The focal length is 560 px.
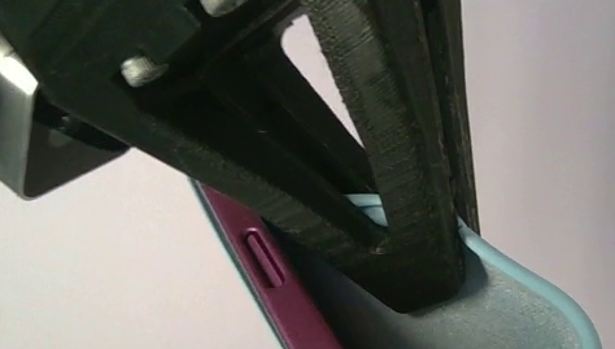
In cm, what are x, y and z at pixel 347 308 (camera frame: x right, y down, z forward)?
(0.8, 2.7, 11.1)

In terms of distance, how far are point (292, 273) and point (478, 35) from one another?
38.6 cm

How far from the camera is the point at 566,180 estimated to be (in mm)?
426

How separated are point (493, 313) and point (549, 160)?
36.8 centimetres

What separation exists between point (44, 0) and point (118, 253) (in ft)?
1.465

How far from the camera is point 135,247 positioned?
0.506 m

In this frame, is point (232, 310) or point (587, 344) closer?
point (587, 344)

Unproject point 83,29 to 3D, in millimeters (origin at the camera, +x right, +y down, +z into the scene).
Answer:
(-33, -22, 90)

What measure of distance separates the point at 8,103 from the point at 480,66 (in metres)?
0.378

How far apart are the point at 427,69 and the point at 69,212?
0.493 metres

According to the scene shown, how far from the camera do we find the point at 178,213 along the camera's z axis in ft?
1.635

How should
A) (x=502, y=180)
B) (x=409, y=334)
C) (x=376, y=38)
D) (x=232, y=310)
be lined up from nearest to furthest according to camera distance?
(x=376, y=38)
(x=409, y=334)
(x=502, y=180)
(x=232, y=310)

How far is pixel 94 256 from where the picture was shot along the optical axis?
1.690 ft

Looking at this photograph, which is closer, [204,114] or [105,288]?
[204,114]

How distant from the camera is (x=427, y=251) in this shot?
9.6 centimetres

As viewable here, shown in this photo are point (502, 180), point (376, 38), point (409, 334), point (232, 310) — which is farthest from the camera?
point (232, 310)

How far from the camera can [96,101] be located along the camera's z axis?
9.8cm

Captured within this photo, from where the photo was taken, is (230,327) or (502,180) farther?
(230,327)

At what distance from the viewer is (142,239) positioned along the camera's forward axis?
50.5cm

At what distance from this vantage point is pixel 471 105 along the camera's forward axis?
1.452 ft

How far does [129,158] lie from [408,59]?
0.460m

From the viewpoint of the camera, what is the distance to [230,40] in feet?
0.319

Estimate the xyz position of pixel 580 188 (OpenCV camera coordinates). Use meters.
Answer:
(0.216, 0.011, 0.423)
